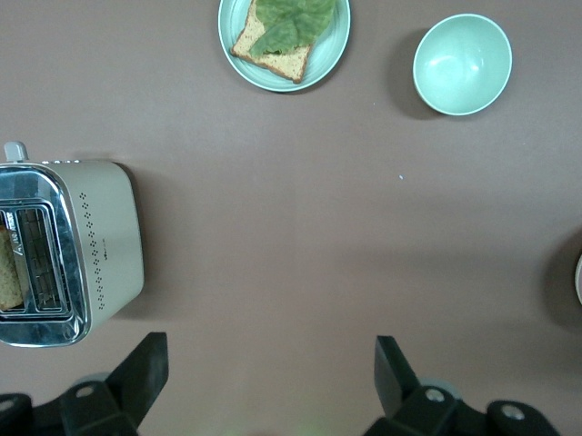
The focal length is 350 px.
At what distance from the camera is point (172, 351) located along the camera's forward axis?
66.3 centimetres

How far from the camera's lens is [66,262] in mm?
453

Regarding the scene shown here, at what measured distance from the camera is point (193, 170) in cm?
59.7

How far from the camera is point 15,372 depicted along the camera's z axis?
0.69 m

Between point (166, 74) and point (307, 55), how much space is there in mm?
231

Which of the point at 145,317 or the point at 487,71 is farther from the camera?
the point at 145,317

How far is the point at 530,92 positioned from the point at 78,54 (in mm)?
723

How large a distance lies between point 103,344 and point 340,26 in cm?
70.1

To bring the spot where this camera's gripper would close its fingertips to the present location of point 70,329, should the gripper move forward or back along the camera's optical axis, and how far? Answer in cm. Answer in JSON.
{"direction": "forward", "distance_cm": 30.9}

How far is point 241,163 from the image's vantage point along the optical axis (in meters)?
0.59

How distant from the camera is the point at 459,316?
61.1cm

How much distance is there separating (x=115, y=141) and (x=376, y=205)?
0.46 metres

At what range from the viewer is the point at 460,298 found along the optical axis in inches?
23.81

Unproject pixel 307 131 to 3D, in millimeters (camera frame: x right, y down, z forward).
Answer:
(23, -147, 572)

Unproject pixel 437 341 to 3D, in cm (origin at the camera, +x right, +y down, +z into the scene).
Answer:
(25.6, 21.3, 62.2)

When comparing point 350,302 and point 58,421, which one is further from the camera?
point 350,302

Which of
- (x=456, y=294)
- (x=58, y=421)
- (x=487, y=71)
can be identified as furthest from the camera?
(x=456, y=294)

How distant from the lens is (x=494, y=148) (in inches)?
21.91

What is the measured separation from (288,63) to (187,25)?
0.18 m

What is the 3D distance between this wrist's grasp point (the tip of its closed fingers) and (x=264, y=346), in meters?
0.51

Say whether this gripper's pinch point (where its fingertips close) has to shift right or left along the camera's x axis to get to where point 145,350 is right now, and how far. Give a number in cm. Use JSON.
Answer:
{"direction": "left", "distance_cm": 4.6}

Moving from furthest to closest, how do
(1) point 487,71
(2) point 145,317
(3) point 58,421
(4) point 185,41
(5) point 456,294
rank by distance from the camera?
(2) point 145,317 → (5) point 456,294 → (4) point 185,41 → (1) point 487,71 → (3) point 58,421

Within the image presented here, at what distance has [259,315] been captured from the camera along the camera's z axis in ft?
2.09

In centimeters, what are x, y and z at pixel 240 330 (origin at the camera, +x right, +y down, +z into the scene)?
(-9.8, 19.9, 64.5)

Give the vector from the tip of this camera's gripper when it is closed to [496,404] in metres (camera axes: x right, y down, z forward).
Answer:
(0.068, -0.010, -0.065)

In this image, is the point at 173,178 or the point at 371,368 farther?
the point at 371,368

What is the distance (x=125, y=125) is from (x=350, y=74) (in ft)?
1.25
